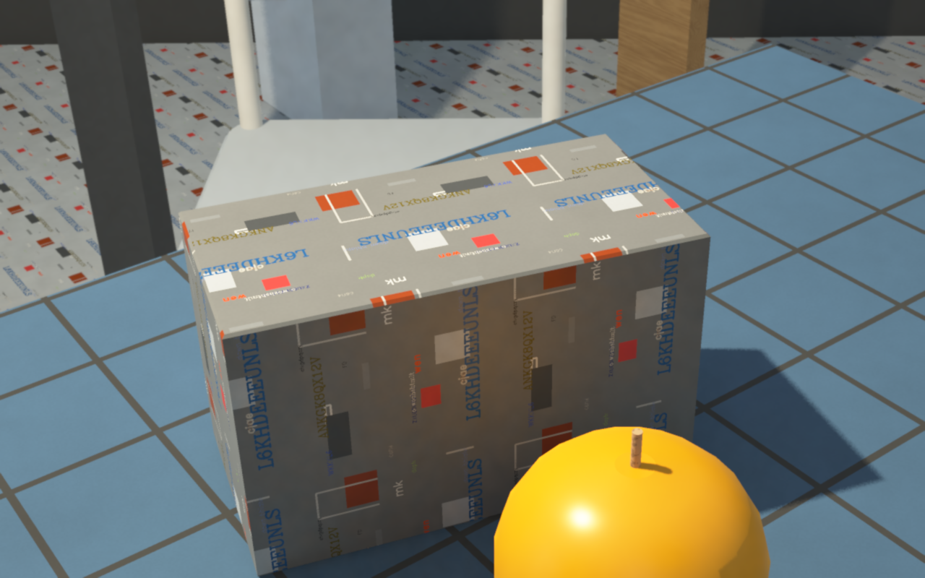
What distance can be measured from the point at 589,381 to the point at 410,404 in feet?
0.177

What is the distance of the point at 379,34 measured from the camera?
2616 mm

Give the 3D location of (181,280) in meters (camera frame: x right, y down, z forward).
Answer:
(-0.108, -0.003, 0.509)

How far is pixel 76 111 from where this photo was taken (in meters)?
1.853

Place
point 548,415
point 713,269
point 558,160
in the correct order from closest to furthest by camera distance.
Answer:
point 548,415 < point 558,160 < point 713,269

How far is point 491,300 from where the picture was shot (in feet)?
1.152

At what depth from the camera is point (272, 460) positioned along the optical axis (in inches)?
13.94

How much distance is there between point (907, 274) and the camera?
50.0cm

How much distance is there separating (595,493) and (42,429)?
21.0 cm

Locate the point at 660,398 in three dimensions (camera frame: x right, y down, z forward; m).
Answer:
(0.059, 0.032, 0.391)

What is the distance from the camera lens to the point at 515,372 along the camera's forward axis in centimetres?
36.7

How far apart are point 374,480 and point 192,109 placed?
2534 millimetres

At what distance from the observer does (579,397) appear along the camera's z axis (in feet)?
1.246

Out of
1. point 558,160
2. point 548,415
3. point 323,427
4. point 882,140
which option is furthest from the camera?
point 882,140

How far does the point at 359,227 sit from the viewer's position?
0.373 m

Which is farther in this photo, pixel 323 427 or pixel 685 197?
pixel 685 197

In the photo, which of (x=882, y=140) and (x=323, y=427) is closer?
(x=323, y=427)

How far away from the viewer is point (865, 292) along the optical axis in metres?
0.490

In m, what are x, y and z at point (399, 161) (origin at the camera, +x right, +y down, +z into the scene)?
(-0.074, -0.152, 1.572)

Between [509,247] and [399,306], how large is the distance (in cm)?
3.9

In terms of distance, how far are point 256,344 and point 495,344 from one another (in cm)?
6.6

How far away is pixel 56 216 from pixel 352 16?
2.220 feet
